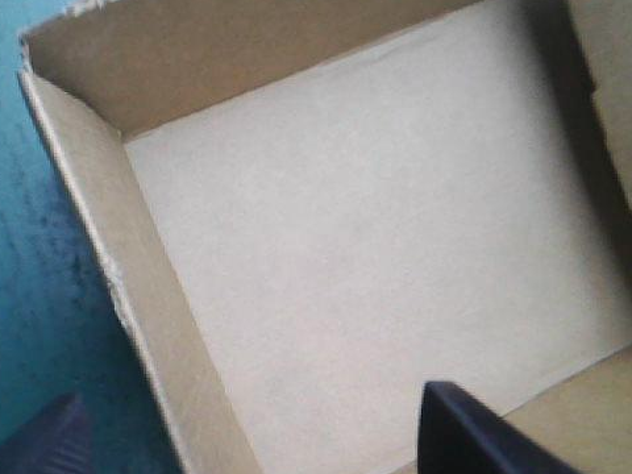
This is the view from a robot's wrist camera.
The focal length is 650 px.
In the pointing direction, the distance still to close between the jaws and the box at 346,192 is 18.9 centimetres.
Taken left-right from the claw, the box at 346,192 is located 4.5 centimetres to the right.
